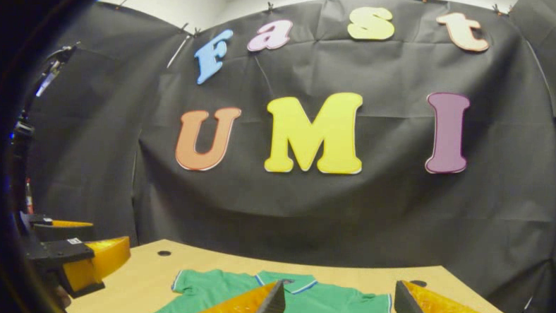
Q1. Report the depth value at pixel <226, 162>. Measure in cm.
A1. 87.7 cm

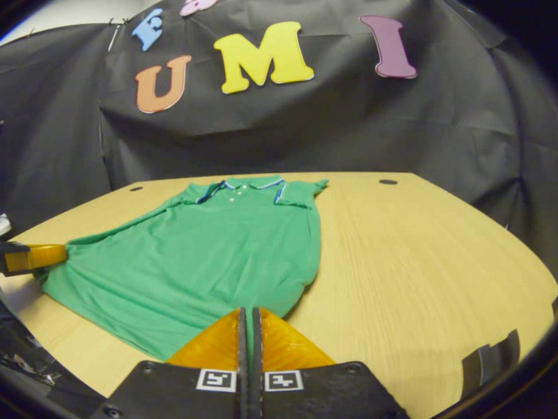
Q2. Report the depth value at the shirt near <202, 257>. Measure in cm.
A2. 28.5 cm

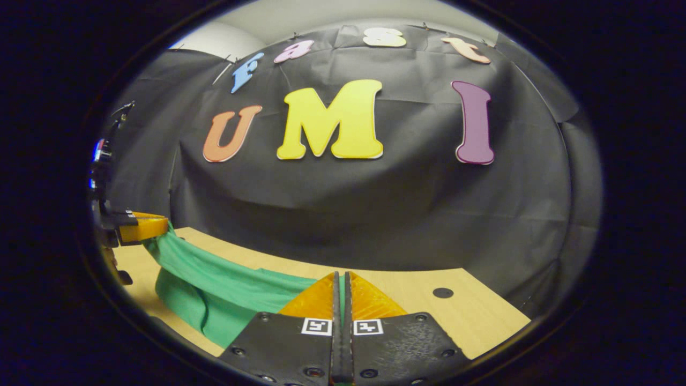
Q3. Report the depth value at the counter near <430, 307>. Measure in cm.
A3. 25.3 cm

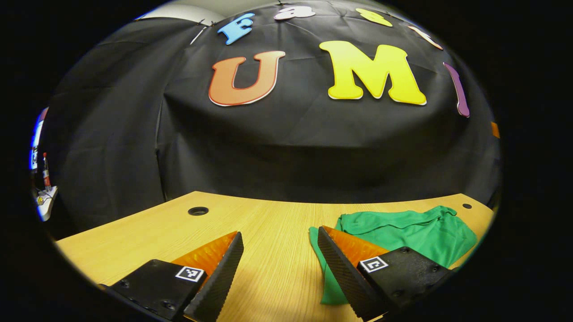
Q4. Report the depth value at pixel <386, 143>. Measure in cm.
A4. 32.3 cm

